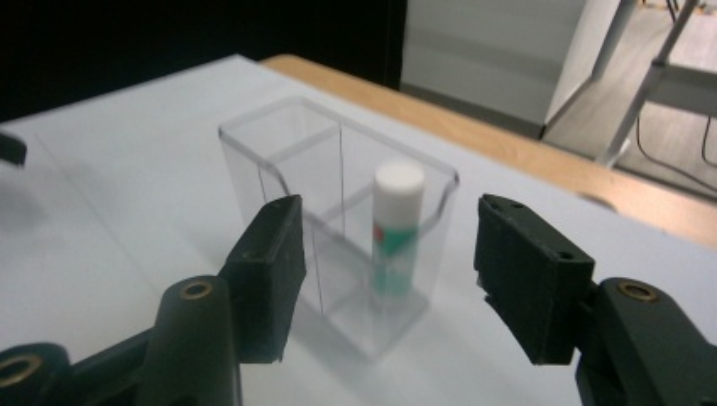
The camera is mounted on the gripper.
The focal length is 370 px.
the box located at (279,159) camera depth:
202 mm
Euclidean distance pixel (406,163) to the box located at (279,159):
69 mm
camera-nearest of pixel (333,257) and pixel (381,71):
pixel (333,257)
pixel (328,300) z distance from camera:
211 mm
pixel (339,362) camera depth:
209 mm
